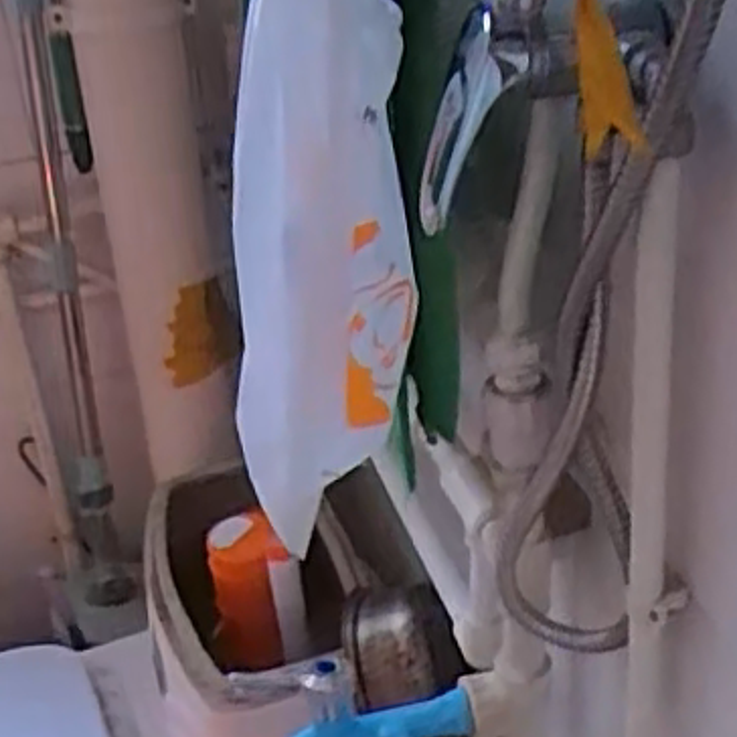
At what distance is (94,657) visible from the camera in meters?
1.282

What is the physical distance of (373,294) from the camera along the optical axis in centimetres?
52.7

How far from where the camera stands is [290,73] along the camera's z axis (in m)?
0.465

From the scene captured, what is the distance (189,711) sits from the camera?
1.038 m

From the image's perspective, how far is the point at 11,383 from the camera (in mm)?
1380

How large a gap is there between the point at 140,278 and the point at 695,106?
1.154 meters

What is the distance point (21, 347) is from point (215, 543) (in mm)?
448

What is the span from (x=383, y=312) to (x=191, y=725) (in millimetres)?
637

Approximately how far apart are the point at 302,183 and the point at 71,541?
3.658ft

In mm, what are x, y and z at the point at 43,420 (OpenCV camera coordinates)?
(-408, 65, 1413)

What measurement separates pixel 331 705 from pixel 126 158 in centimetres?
90.3

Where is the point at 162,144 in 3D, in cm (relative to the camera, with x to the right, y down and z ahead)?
(-25.1, -27.3, 138.6)

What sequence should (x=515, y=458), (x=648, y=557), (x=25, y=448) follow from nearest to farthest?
(x=648, y=557) < (x=515, y=458) < (x=25, y=448)

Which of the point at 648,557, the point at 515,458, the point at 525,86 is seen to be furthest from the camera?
the point at 515,458

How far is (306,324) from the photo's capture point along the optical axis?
515 millimetres

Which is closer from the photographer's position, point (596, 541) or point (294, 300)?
point (294, 300)

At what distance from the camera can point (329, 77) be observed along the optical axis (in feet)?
1.540

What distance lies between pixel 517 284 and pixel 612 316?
0.272ft

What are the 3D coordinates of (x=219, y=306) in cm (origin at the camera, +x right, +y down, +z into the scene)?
(-16.5, -6.8, 125.6)

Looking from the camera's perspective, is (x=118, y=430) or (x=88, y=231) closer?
(x=88, y=231)

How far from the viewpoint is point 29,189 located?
1.297m

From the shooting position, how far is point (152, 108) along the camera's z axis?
4.360 ft

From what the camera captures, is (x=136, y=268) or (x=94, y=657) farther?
(x=136, y=268)
